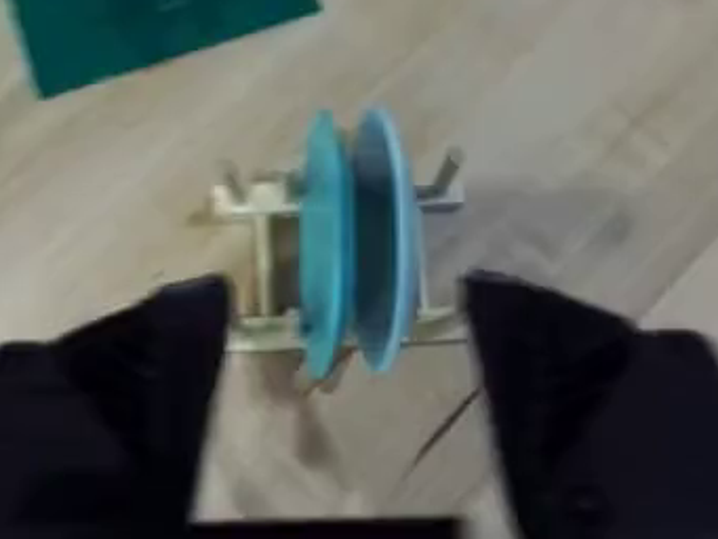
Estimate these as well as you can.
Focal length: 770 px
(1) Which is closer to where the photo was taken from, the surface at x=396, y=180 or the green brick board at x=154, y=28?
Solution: The surface at x=396, y=180 is closer.
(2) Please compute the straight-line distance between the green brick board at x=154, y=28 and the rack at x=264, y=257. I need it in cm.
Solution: Just about 14.3cm.
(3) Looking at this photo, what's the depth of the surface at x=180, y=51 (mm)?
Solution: Looks like 411mm.
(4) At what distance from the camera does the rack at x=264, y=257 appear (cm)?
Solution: It's 38.8cm away.
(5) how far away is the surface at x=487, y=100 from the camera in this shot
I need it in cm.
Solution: Its depth is about 41.3cm.
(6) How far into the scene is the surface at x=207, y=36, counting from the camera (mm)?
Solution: About 412mm.
